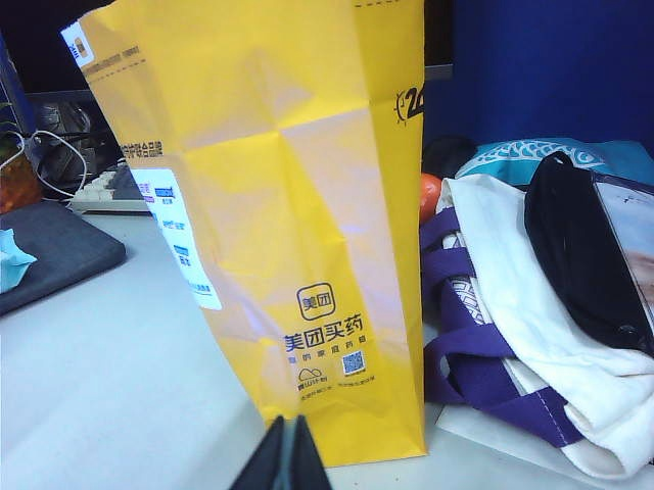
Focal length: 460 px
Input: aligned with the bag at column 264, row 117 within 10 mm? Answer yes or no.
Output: No
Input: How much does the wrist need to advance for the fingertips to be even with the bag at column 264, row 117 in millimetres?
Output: 141
